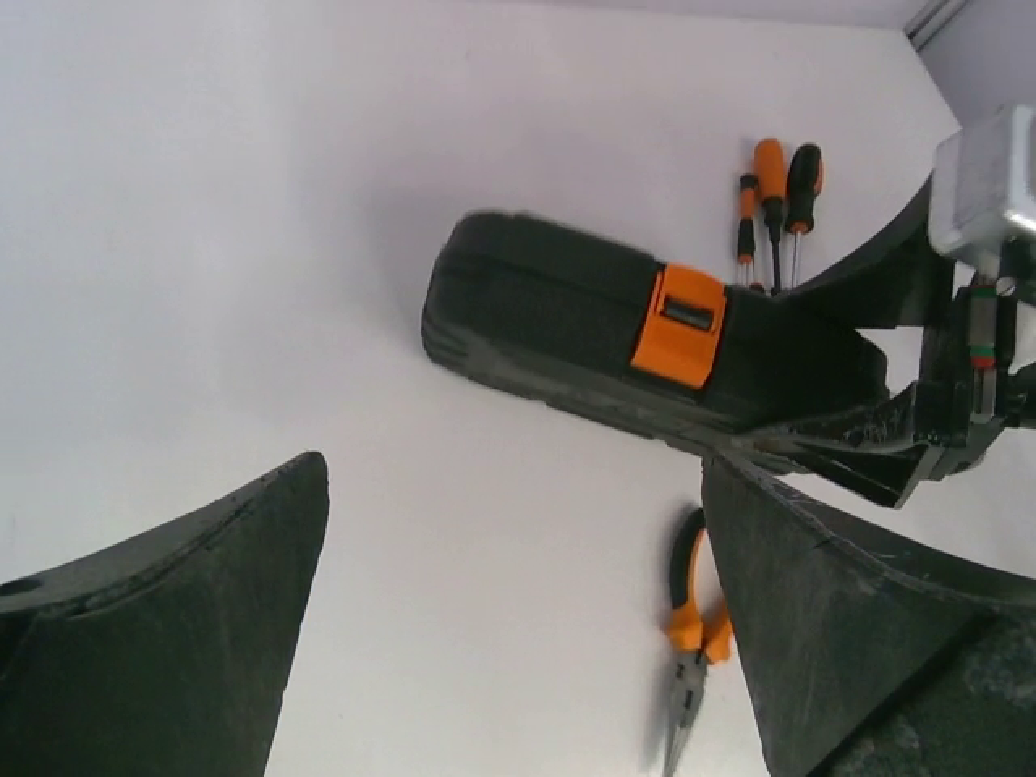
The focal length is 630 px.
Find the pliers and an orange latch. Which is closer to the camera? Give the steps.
Pliers: pixel (700, 643), depth ≈ 38.5 cm
Orange latch: pixel (677, 347), depth ≈ 29.0 cm
Compare the depths: 29.0 < 38.5
Answer: orange latch
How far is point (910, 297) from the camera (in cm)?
28.8
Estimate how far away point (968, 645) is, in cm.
6.1
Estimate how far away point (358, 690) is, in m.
0.338
